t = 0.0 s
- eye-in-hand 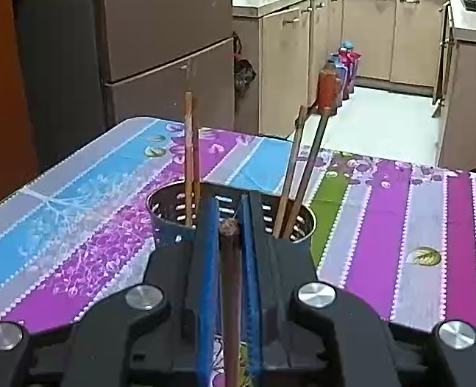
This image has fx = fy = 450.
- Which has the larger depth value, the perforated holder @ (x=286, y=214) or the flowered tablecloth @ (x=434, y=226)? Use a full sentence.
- Of the perforated holder @ (x=286, y=214) and the flowered tablecloth @ (x=434, y=226), the one sitting further away is the flowered tablecloth.
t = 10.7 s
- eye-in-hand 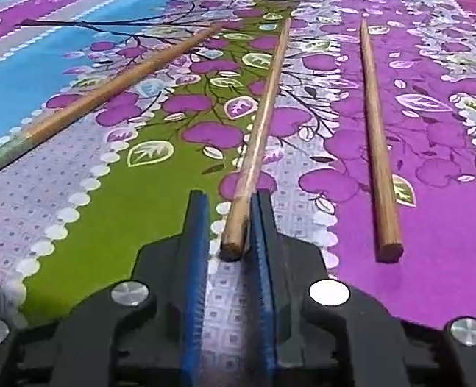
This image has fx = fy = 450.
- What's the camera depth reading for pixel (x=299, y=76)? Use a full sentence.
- The z-distance from the camera to pixel (x=299, y=76) is 23.0 centimeters.
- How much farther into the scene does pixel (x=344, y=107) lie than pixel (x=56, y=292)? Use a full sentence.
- From the viewpoint, pixel (x=344, y=107) is farther than pixel (x=56, y=292) by approximately 8.7 centimeters.
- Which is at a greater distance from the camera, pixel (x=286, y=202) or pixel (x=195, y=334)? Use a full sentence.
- Measured from the camera, the farther of pixel (x=286, y=202) and pixel (x=195, y=334) is pixel (x=286, y=202).
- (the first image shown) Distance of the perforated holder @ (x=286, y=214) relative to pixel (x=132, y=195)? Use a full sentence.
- The segment joining pixel (x=132, y=195) and the perforated holder @ (x=286, y=214) has a length of 33.0 centimeters.
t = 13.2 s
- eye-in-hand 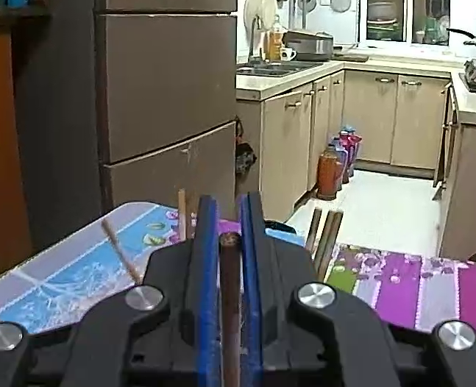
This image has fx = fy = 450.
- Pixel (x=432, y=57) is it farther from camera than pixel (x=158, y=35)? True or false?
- True.
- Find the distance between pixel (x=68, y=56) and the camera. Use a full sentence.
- Looking through the camera, pixel (x=68, y=56) is about 99.1 centimeters away.
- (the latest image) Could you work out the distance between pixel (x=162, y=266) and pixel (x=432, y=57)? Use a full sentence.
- The real-world distance between pixel (x=162, y=266) and pixel (x=432, y=57) is approximately 342.6 centimeters.
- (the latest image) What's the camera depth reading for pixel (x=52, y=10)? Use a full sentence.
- Seen from the camera, pixel (x=52, y=10) lies at a depth of 97.9 centimeters.
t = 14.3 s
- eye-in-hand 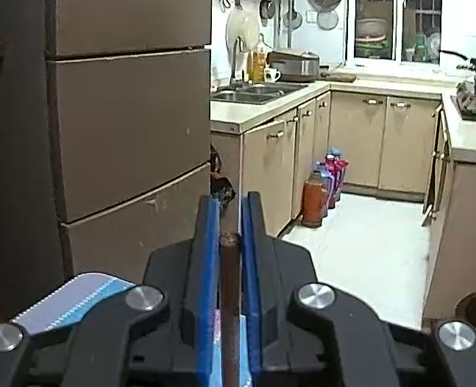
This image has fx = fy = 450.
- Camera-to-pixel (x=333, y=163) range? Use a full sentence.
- Along the camera's viewing axis, pixel (x=333, y=163) is 287.3 centimeters out.
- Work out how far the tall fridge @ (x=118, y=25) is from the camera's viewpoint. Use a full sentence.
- The distance from the camera to the tall fridge @ (x=118, y=25) is 90.8 centimeters.
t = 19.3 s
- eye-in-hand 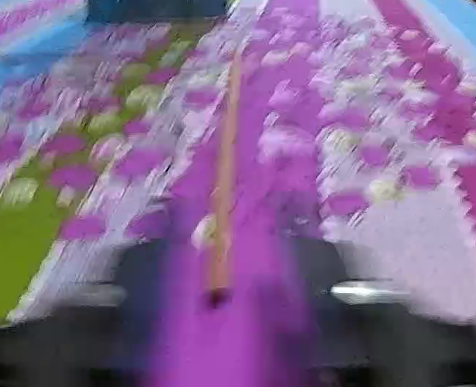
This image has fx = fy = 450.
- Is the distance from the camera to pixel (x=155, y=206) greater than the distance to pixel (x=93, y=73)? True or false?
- False.
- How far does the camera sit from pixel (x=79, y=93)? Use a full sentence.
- Relative to the camera, pixel (x=79, y=93) sits at a depth of 26.8 centimeters.
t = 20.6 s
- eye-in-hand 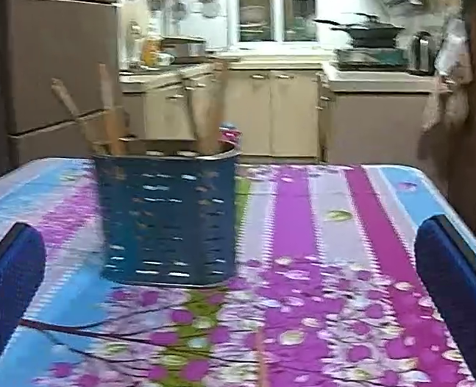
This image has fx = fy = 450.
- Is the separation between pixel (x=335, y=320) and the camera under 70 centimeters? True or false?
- True.
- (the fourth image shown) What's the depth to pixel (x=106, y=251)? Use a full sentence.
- From where the picture was taken, pixel (x=106, y=251) is about 103.6 centimeters away.
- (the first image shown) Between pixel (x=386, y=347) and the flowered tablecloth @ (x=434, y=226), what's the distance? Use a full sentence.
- The actual distance between pixel (x=386, y=347) and the flowered tablecloth @ (x=434, y=226) is close to 57.2 centimeters.
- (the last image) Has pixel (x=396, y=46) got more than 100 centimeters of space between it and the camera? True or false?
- True.
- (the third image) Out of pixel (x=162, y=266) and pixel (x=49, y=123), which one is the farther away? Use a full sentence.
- Given pixel (x=162, y=266) and pixel (x=49, y=123), the farther one from the lens is pixel (x=49, y=123).
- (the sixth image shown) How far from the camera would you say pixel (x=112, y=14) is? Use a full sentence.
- Measured from the camera, pixel (x=112, y=14) is 137.3 centimeters away.
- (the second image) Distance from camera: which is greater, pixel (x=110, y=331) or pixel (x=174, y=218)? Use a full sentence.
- As for pixel (x=110, y=331) and pixel (x=174, y=218), the farther away is pixel (x=174, y=218).
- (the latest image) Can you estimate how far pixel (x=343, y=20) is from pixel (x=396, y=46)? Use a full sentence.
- As the crow flies, pixel (x=396, y=46) to pixel (x=343, y=20) is 127.1 centimeters.
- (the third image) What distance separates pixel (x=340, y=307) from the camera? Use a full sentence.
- From the lens, pixel (x=340, y=307) is about 8.0 centimeters away.
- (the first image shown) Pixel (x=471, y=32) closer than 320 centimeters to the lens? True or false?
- True.
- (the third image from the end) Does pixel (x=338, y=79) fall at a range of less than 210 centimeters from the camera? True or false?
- False.
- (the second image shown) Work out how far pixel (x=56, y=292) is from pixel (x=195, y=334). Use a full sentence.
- A string stretched from pixel (x=56, y=292) to pixel (x=195, y=334) would measure 5.1 centimeters.
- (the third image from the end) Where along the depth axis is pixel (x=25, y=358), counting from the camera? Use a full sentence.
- Seen from the camera, pixel (x=25, y=358) lies at a depth of 6.9 centimeters.
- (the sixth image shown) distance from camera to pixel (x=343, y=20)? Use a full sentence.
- Relative to the camera, pixel (x=343, y=20) sits at a depth of 339.3 centimeters.
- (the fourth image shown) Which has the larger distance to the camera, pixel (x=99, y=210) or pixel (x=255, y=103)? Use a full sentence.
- Between pixel (x=255, y=103) and pixel (x=99, y=210), the one that lies farther from the camera is pixel (x=255, y=103).
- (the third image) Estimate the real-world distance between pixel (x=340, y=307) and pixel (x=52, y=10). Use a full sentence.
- The actual distance between pixel (x=340, y=307) and pixel (x=52, y=10) is close to 111.6 centimeters.
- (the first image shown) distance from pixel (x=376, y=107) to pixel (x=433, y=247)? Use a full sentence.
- The vector from pixel (x=376, y=107) to pixel (x=433, y=247) has a length of 249.3 centimeters.
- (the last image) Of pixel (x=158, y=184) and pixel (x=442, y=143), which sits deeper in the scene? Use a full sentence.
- Comparing how far pixel (x=158, y=184) and pixel (x=442, y=143) are from the camera, the farther is pixel (x=442, y=143).
